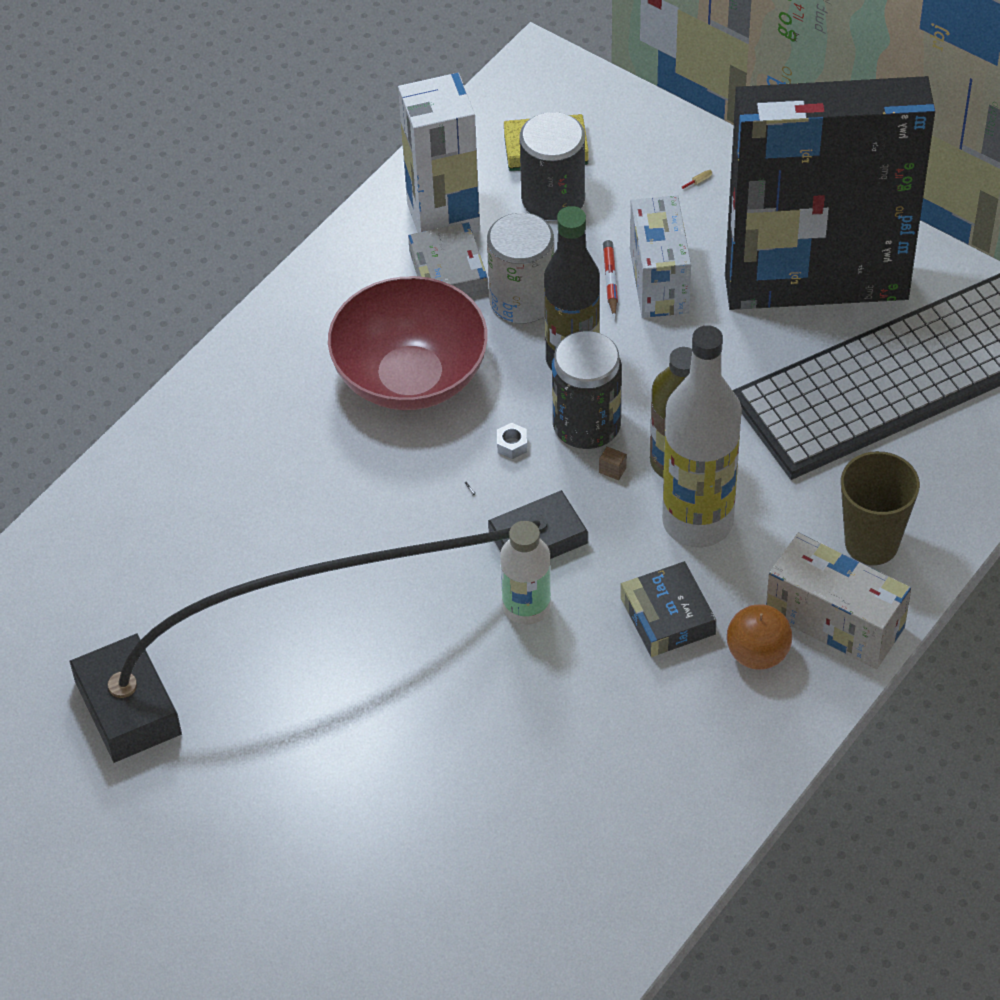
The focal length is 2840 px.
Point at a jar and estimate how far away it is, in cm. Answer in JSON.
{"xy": [586, 390], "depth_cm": 298.4}
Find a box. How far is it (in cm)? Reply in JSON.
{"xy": [668, 609], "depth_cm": 290.7}
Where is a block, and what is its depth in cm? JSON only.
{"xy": [612, 463], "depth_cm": 302.2}
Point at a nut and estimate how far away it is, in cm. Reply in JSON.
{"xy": [508, 434], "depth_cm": 307.3}
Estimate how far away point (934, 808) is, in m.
3.629
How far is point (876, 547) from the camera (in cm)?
293.4
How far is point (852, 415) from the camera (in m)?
3.064
